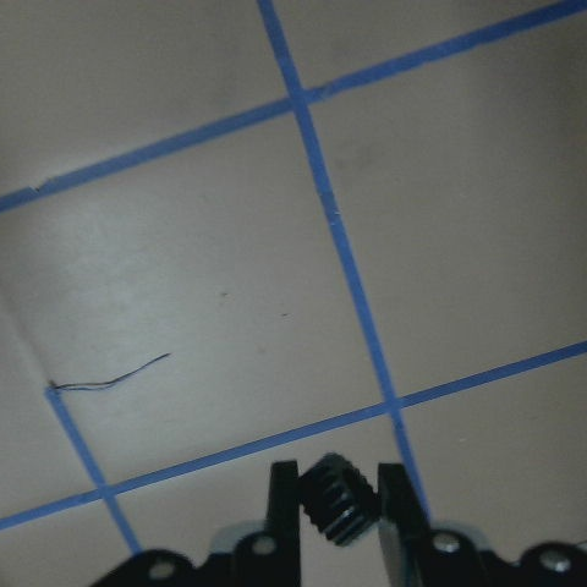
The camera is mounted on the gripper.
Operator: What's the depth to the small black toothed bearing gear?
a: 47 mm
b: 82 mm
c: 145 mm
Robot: c: 145 mm
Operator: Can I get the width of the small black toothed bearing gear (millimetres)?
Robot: 20 mm
